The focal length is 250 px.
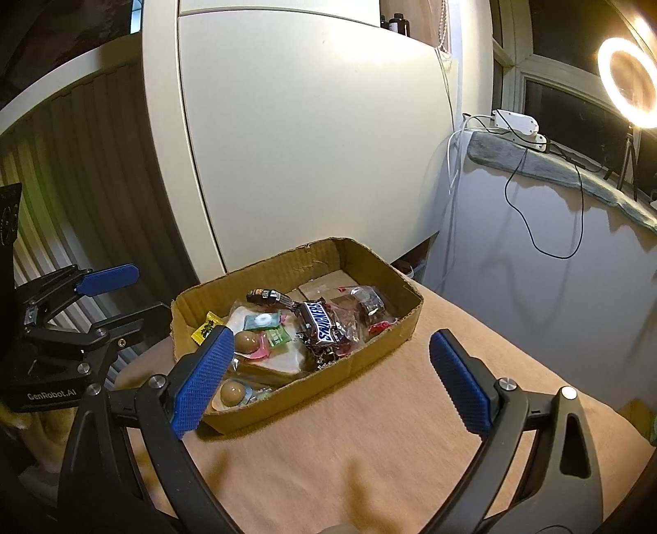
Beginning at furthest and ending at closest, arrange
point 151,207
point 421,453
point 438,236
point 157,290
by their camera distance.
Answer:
point 438,236 > point 157,290 > point 151,207 > point 421,453

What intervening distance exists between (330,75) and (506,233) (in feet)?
1.89

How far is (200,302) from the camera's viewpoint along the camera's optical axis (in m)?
0.29

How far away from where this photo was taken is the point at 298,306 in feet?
0.86

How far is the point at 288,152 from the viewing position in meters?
0.31

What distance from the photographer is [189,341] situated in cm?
25.5

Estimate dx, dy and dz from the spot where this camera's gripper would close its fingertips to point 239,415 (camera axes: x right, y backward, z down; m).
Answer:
(-0.077, -0.044, 0.094)

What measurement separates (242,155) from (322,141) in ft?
0.40

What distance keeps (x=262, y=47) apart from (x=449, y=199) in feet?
2.05

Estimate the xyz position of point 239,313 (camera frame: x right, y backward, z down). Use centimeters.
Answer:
(-10.7, -27.9, 6.3)

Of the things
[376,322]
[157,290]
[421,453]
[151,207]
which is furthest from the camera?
[157,290]

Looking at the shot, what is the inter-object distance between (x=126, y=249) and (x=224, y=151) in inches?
9.60

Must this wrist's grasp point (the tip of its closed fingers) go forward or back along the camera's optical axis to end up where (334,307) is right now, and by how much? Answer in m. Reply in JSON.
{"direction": "forward", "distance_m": 0.145}

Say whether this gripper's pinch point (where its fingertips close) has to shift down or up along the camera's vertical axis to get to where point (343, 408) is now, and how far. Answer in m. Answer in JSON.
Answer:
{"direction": "down", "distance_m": 0.112}

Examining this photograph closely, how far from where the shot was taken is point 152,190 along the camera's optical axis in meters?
0.31

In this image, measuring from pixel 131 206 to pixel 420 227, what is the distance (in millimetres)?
641

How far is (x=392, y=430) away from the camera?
0.648ft

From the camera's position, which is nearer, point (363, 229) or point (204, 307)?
point (204, 307)

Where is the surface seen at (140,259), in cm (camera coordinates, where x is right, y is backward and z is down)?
(-31.7, -33.5, 0.0)

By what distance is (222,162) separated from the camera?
25.6 centimetres

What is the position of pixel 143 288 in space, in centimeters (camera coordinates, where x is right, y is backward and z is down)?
(-33.3, -35.8, 5.1)

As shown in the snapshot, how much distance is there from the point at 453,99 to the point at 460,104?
0.04 m

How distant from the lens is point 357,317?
277 mm

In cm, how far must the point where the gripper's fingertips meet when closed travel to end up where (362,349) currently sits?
9.8

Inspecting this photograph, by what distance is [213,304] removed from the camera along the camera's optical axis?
299mm

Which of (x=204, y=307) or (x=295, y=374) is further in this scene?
(x=204, y=307)
